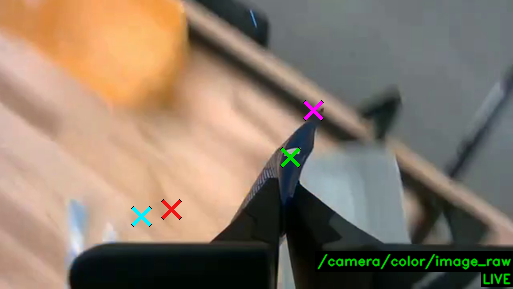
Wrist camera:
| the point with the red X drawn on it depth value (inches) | 13.7 |
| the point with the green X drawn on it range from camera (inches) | 3.9 |
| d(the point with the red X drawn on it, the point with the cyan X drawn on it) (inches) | 1.6 |
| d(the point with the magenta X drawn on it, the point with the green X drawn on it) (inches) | 10.6 |
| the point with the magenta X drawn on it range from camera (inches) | 14.0 |
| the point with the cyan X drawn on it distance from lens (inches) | 13.7 |
